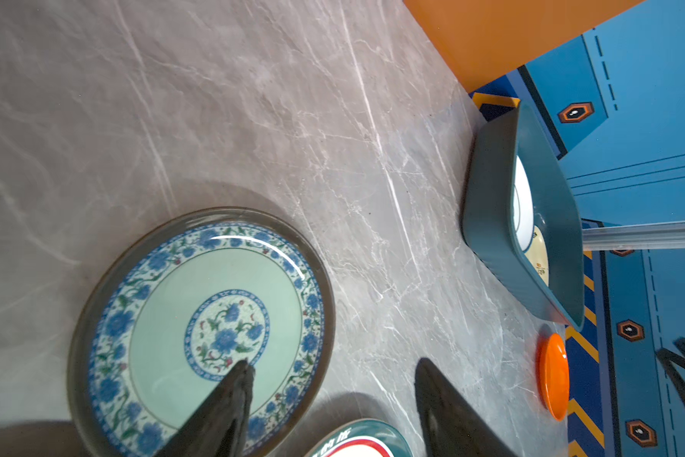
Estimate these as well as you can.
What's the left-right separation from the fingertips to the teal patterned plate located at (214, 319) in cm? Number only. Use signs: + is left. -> 7.7
